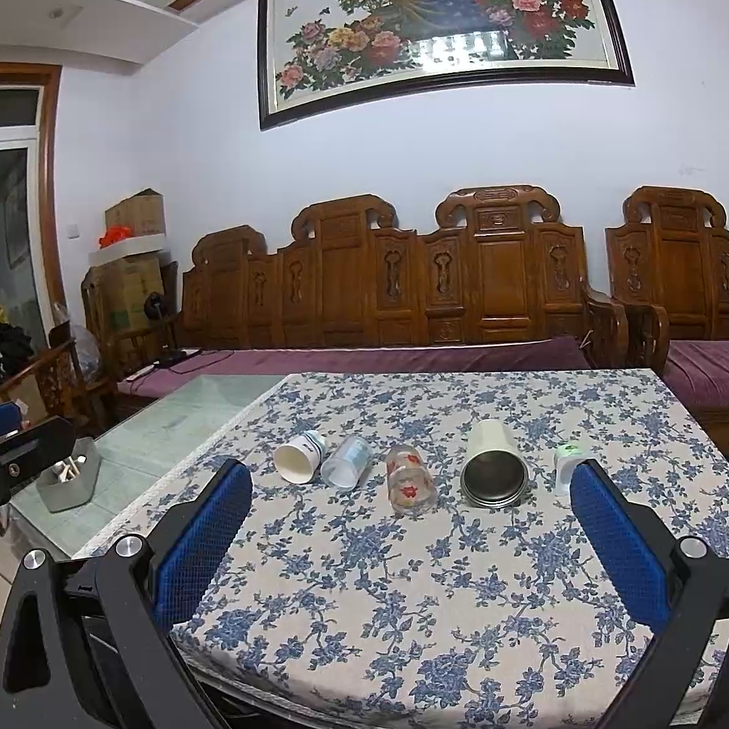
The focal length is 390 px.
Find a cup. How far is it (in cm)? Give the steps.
Position in the image: (298, 458)
Opposite edges: (291, 439), (313, 476)
Apparent size = sqrt((313 - 291)**2 + (476 - 439)**2) = 43 px
Actual size ~ 6.8 cm
Distance = focal length * actual size / apparent size = 390 * 6.8 / 43 = 61.7 cm
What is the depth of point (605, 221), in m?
1.45
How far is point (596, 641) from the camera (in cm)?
27.0
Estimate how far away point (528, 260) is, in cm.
153.1
